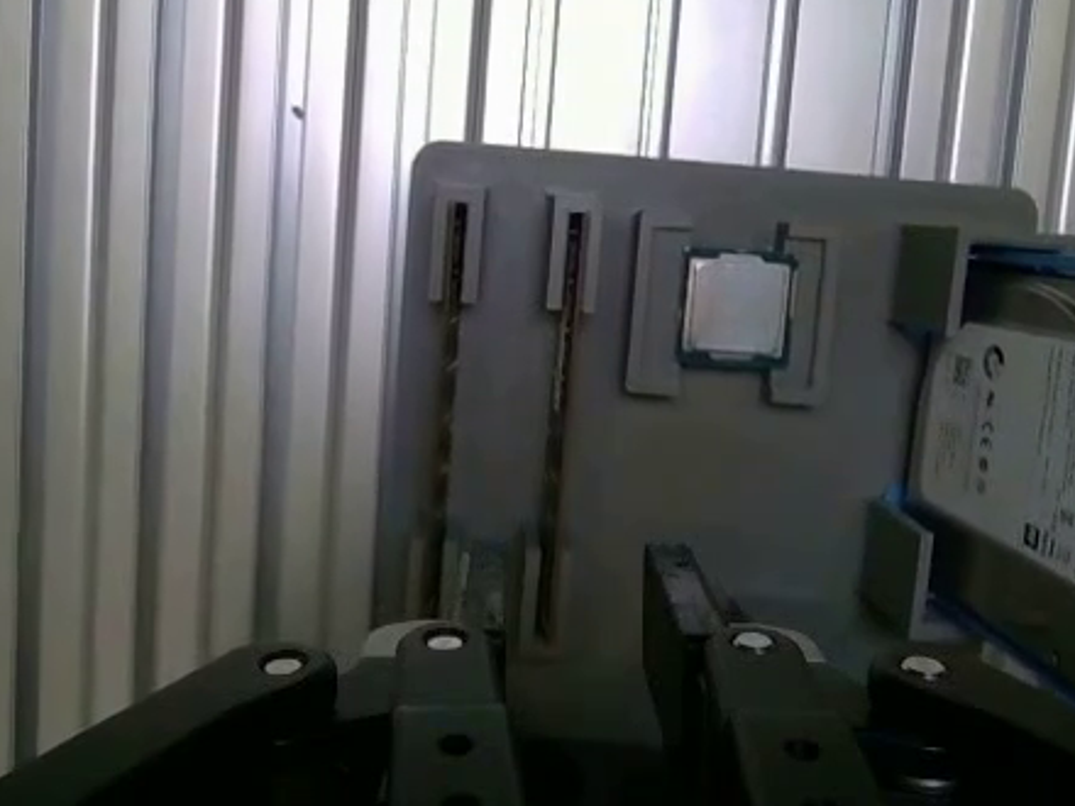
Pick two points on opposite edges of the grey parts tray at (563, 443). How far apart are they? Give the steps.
Real span: about 17.1 cm
Opposite edges: (390, 417), (904, 461)
Apparent span = sqrt((904 - 390)^2 + (461 - 417)^2) = 516 px
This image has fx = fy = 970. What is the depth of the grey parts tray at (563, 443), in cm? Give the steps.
Distance = focal length * real span / apparent span = 970 * 17.1 / 516 = 32.1 cm
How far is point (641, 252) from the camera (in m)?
0.303
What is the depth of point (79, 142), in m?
0.311
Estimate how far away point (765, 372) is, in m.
0.314
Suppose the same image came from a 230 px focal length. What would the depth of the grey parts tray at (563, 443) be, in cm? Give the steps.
Distance = focal length * real span / apparent span = 230 * 17.1 / 516 = 7.6 cm
